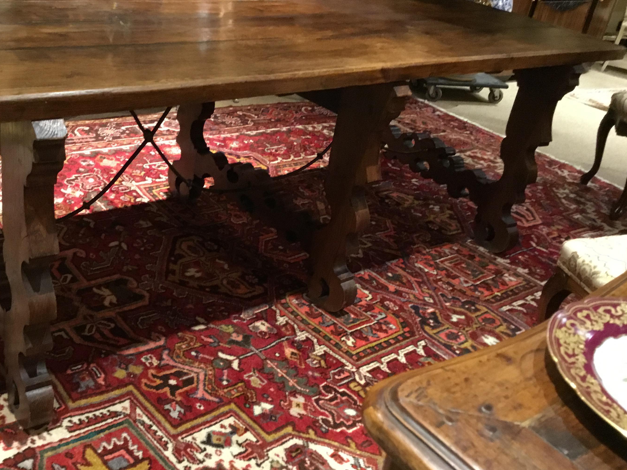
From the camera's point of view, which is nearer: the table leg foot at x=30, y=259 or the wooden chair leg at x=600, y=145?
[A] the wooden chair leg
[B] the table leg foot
[B] the table leg foot
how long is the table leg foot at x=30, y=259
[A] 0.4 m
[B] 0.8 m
[B] 0.8 m
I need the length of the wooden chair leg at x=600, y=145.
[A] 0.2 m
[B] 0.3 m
[B] 0.3 m
